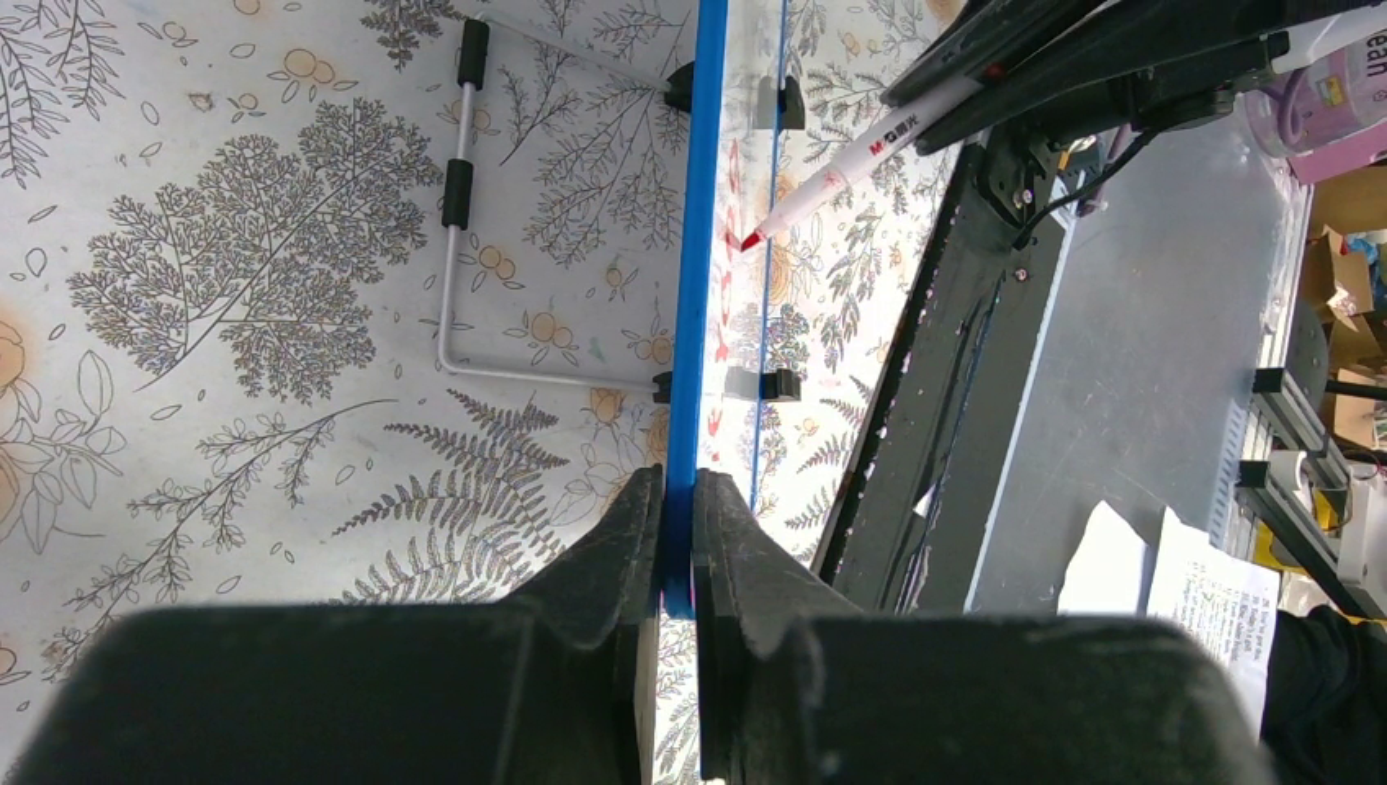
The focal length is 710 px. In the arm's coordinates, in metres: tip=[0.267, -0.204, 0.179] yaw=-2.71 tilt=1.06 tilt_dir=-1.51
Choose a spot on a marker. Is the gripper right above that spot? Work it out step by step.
Marker: pixel (916, 115)
Going straight down, the gripper lands at: (470, 472)
Error right in the picture ≈ 0.071 m
Error up in the picture ≈ 0.101 m
Picture right, in the arm's axes = (cos(yaw), sin(yaw)) = (cos(-2.71), sin(-2.71)) = (-0.908, -0.418)
Picture up, in the arm's axes = (-sin(yaw), cos(yaw)) = (0.418, -0.908)
Move = error right × picture right + error up × picture up = 0.071 × (-0.908, -0.418) + 0.101 × (0.418, -0.908) = (-0.022, -0.121) m
New position = tip + move = (0.267, -0.204) + (-0.022, -0.121) = (0.245, -0.325) m
Length of the move = √((-0.022)² + (-0.121)²) = 0.123 m
Lined up (within 0.02 m)? 0.123 ≥ 0.02, so no
